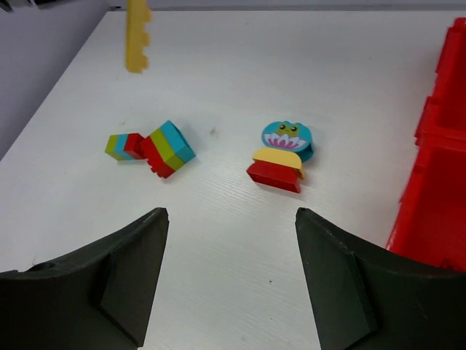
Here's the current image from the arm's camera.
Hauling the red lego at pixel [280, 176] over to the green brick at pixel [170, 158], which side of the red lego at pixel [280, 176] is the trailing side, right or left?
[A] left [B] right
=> [B] right
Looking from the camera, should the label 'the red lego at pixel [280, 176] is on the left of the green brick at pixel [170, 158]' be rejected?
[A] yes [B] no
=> [A] yes
